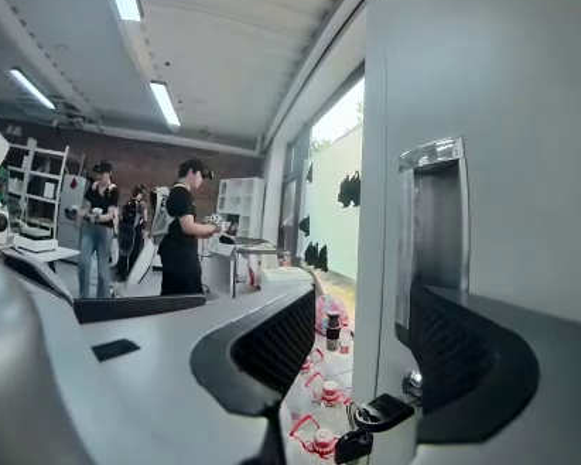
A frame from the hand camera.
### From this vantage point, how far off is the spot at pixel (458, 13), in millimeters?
48 millimeters

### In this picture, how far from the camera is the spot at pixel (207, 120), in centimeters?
357.7 centimeters

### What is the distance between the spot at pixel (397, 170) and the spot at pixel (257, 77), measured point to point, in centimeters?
282.7 centimeters

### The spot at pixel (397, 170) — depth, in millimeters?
106 millimeters

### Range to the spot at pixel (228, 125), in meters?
3.668 meters

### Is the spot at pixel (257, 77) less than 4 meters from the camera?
Yes

